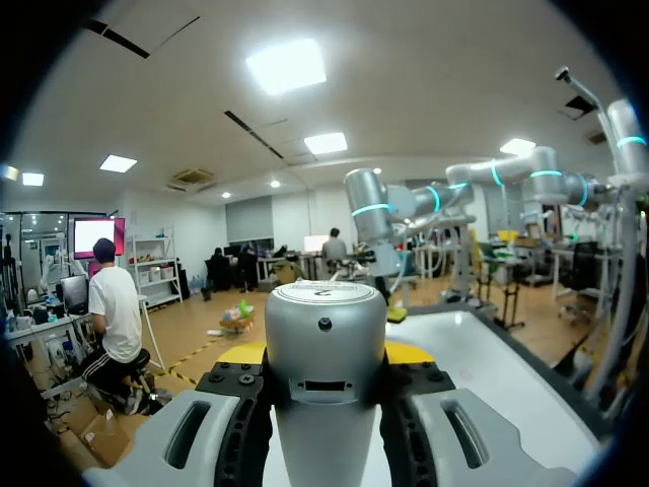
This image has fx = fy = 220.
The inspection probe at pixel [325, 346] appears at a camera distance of 6.9 centimeters.
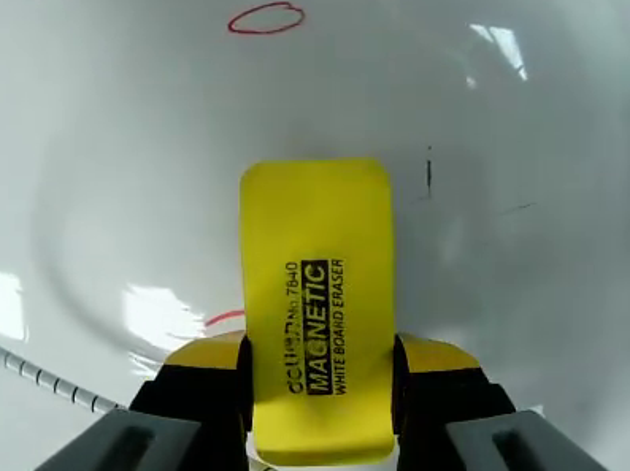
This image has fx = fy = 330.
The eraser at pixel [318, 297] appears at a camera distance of 9.4 centimeters.
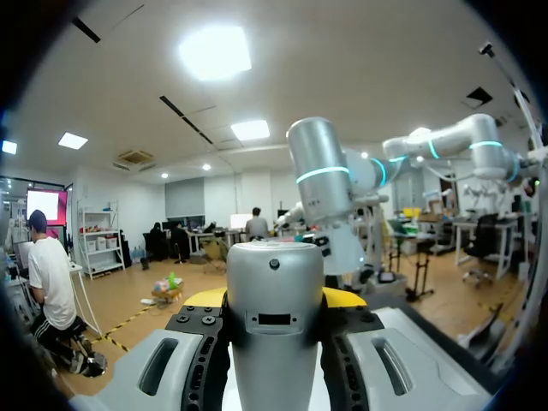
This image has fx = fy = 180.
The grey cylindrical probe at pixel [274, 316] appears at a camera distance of 7.0 centimeters.
